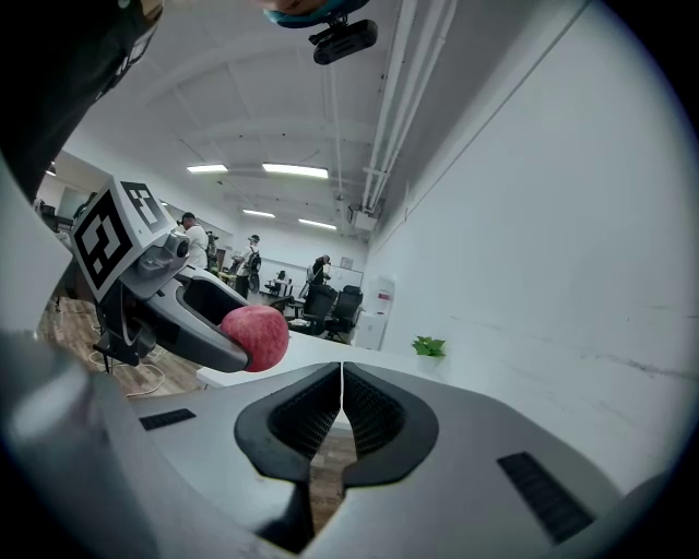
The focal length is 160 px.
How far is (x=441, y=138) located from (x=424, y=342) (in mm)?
1826

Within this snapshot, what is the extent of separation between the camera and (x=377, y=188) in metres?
2.408

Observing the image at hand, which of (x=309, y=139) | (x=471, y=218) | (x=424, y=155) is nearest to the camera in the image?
(x=471, y=218)

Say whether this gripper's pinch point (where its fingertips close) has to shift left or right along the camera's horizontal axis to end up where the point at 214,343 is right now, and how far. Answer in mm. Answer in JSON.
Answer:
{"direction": "left", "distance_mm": 94}

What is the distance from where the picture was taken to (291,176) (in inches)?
133.73

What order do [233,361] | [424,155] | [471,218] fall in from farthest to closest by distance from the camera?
[424,155] > [471,218] > [233,361]

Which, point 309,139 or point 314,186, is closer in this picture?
point 309,139

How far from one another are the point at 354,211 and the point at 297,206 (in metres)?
2.163

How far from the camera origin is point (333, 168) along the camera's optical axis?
3.069 meters

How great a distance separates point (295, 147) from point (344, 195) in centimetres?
164.5

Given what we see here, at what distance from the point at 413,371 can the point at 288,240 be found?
4.893m

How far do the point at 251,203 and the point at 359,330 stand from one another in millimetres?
5206

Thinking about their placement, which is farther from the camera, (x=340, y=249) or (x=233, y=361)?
(x=340, y=249)

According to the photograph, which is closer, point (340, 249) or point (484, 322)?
point (484, 322)

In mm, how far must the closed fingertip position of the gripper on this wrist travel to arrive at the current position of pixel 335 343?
879

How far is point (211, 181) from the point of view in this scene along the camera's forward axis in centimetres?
364.4

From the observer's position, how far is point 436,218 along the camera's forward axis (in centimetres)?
116.8

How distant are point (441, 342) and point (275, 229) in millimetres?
5223

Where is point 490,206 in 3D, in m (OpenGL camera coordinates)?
(0.661, 0.342, -0.585)

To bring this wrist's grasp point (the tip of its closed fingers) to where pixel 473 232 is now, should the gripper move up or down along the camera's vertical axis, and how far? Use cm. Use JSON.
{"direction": "up", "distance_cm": 30.1}

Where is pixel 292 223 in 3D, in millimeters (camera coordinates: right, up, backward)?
(-1735, 1780, -4820)

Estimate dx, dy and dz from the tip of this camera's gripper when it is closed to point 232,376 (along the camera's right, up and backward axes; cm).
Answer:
(-33.5, -22.9, -28.1)

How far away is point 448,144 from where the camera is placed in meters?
1.046

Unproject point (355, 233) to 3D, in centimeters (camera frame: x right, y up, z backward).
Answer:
(22.2, 144.1, -488.1)

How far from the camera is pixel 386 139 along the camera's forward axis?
1.976 m

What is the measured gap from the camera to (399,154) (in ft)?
7.588

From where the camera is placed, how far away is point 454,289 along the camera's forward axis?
78.2cm
